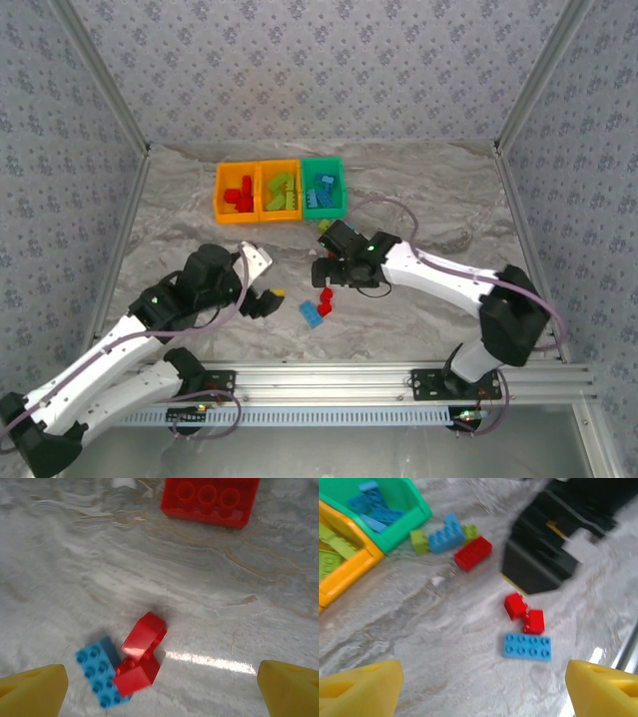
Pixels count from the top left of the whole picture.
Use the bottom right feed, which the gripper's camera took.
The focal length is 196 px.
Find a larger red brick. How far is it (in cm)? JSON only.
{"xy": [472, 552], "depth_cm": 33.5}
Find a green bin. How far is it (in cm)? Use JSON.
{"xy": [384, 507], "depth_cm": 38.7}
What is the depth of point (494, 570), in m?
0.344
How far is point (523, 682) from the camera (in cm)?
26.4
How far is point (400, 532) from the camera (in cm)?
33.8
